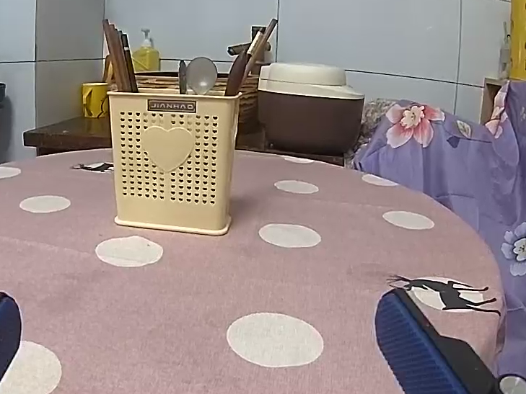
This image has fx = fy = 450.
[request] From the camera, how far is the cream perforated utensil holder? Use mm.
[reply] 483 millimeters
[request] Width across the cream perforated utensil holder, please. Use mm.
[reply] 135 millimeters
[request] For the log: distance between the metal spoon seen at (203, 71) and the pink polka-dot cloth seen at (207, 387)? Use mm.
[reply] 351 millimeters
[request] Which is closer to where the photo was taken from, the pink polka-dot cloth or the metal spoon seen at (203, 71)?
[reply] The pink polka-dot cloth
